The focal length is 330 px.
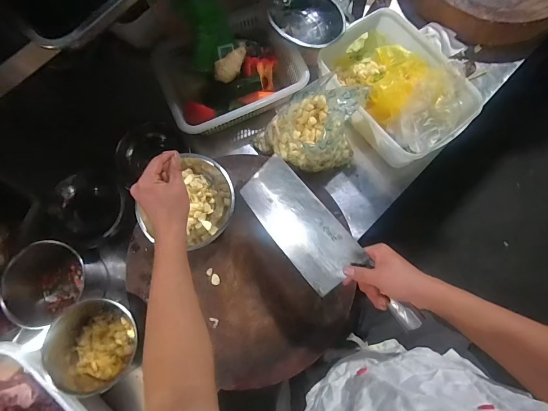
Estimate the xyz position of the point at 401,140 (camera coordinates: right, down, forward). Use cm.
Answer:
(25.6, -13.2, 65.4)

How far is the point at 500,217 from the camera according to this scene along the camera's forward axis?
1686 millimetres

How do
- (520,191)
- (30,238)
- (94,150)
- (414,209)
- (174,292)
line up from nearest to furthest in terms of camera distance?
(174,292) < (30,238) < (94,150) < (520,191) < (414,209)

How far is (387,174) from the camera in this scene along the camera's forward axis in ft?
2.411

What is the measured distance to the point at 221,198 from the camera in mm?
627

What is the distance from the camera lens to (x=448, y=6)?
793mm

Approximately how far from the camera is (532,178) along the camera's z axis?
1556 millimetres

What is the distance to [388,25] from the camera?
29.88 inches

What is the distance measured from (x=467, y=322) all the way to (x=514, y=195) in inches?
62.67

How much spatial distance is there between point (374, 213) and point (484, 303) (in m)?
0.346

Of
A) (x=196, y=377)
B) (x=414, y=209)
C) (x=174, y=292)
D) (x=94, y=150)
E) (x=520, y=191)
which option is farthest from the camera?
(x=414, y=209)

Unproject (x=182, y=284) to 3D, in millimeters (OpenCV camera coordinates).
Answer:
(-129, 111, 455)

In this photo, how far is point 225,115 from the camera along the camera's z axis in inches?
27.56

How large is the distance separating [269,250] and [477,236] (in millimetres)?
1610

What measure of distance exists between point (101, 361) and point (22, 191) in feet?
1.226

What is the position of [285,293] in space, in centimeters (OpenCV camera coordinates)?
(2.1, 16.3, 60.3)

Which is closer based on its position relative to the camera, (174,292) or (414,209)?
(174,292)

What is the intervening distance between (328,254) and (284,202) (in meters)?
0.109

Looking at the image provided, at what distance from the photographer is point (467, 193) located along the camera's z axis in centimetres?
183.9

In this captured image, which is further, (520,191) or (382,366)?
(520,191)

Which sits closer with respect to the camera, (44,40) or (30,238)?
(44,40)

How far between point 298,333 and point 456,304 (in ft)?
0.915

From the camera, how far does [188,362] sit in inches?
15.45
